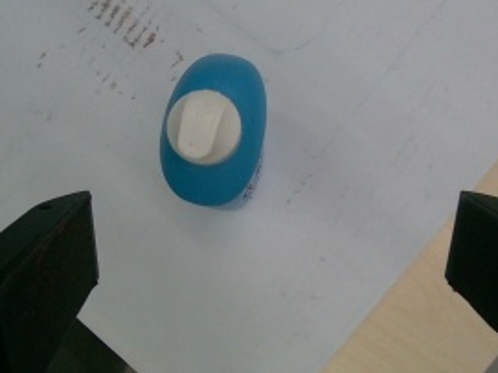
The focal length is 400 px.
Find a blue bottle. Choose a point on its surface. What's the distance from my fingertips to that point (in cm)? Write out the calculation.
Where the fingertips would meet: pixel (264, 208), depth ≈ 11.2 cm
Blue bottle: pixel (212, 133), depth ≈ 16.5 cm
Ahead = object depth - fingertip depth = 16.5 - 11.2 = 5.3 cm
Right of the fingertips ≈ -1.7 cm
Down from the fingertips ≈ -2.8 cm
Total distance = √(ahead² + right² + down²) = √(5.3² + (-1.7)² + (-2.8)²) = 6.2 cm
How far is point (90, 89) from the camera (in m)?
0.38
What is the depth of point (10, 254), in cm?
6.7
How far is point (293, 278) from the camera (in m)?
0.35
